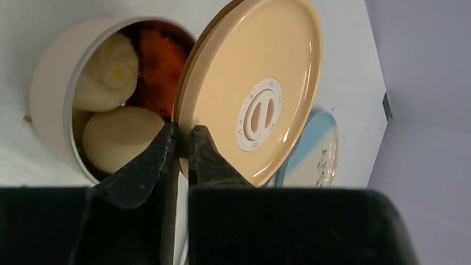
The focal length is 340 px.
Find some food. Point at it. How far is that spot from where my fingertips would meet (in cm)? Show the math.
Where the fingertips would meet: pixel (186, 132), depth ~ 14.9 cm
Food: pixel (107, 69), depth ~ 21.8 cm
Forward = object depth - fingertip depth = 21.8 - 14.9 = 6.9 cm
Right of the fingertips ~ -5.4 cm
Down from the fingertips ~ -3.2 cm
Total distance = sqrt(forward**2 + right**2 + down**2) = sqrt(6.9**2 + (-5.4)**2 + (-3.2)**2) = 9.3 cm
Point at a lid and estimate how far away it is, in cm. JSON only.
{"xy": [261, 87], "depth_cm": 18.0}
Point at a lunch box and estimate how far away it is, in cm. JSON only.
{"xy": [60, 87], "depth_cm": 18.1}
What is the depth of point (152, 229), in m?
0.065
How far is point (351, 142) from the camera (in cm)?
72.4
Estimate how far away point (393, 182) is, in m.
0.895
